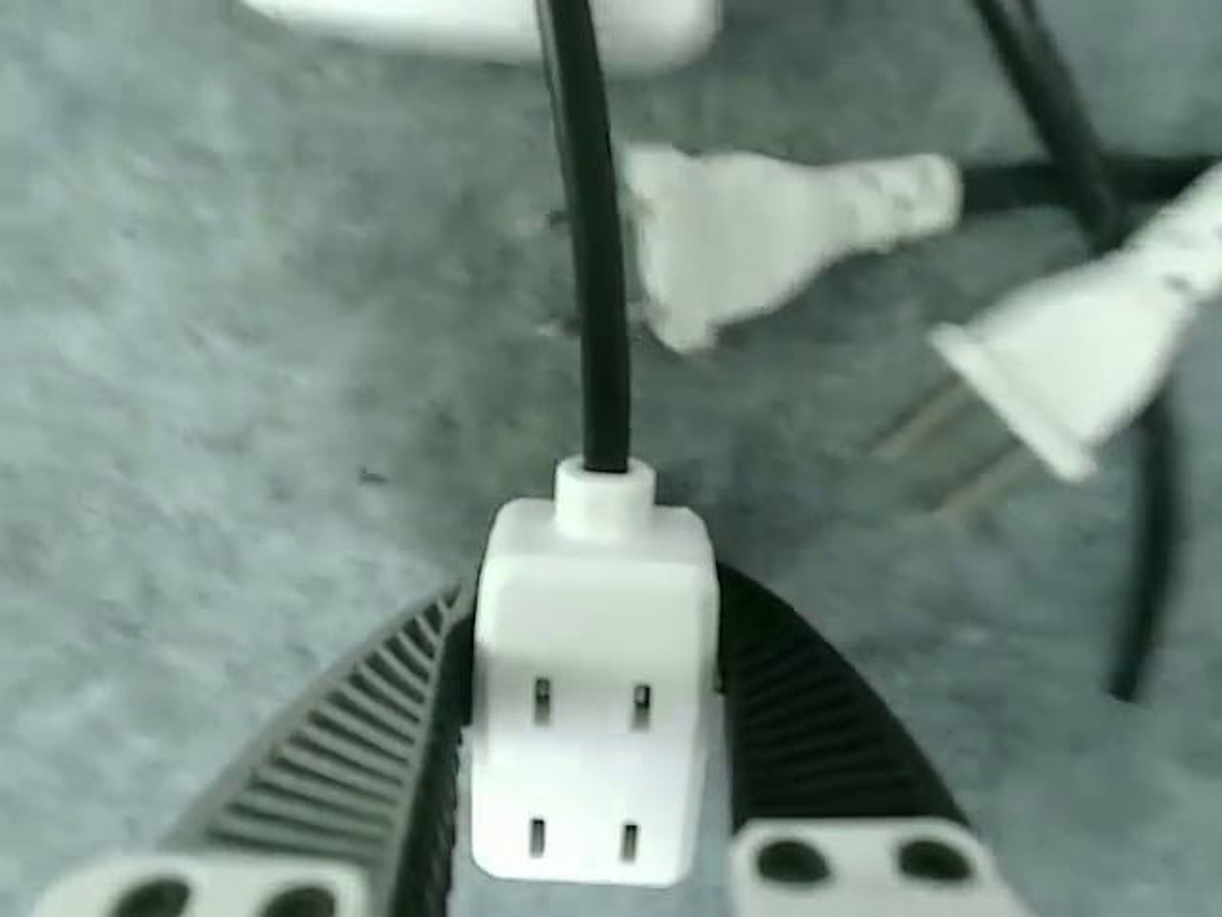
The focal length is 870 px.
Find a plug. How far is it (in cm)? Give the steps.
Location: (596, 621)
Edge pixels: (476, 666), (712, 677)
Span in the image = sqrt((712 - 476)^2 + (677 - 666)^2) = 236 px
Real span ≈ 2.6 cm
Distance = focal length * real span / span in the image = 870 * 2.6 / 236 = 9.6 cm
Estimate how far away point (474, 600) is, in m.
0.11
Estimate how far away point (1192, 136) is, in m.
0.10
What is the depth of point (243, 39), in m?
0.10
